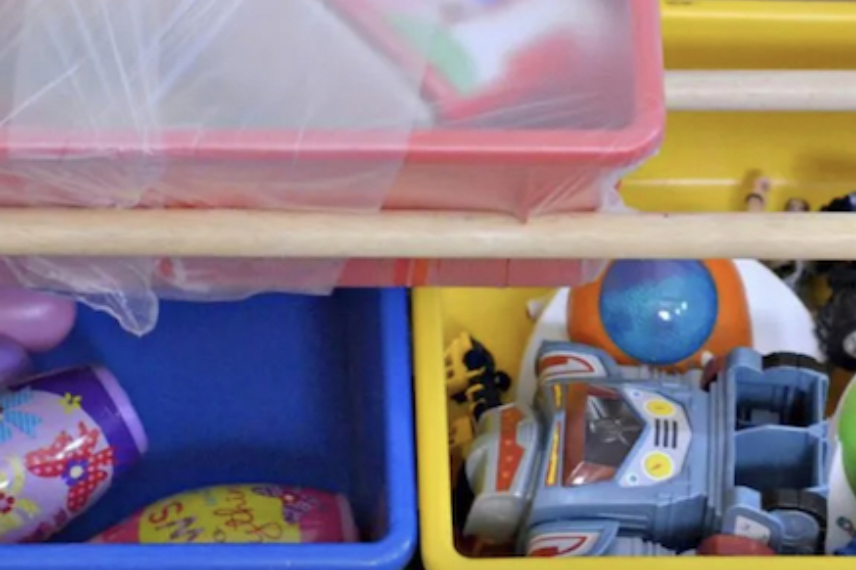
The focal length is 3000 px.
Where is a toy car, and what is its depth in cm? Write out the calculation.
Position in the image: (655, 457)
Opposite edges: (467, 473), (827, 449)
Size in pixels = √((827 - 467)² + (473 - 449)²) = 361 px
Actual size ≈ 12.4 cm
Depth = focal length × actual size / size in pixels = 3000 × 12.4 / 361 = 103.0 cm
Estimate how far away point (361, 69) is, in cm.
92.6
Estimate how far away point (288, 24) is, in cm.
93.5
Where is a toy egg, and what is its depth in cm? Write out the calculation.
Position in the image: (663, 312)
Opposite edges: (567, 314), (747, 310)
Size in pixels = √((747 - 567)² + (314 - 310)²) = 180 px
Actual size ≈ 6.6 cm
Depth = focal length × actual size / size in pixels = 3000 × 6.6 / 180 = 110.0 cm
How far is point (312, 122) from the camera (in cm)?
91.5
